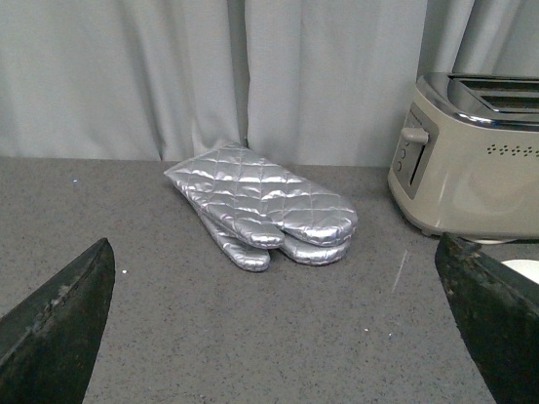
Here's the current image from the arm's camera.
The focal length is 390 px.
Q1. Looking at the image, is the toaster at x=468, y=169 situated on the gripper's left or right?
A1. right

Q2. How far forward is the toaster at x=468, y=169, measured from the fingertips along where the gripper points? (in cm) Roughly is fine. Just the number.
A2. 32

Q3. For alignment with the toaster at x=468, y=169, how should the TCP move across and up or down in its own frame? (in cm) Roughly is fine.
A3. 27 right, 16 down

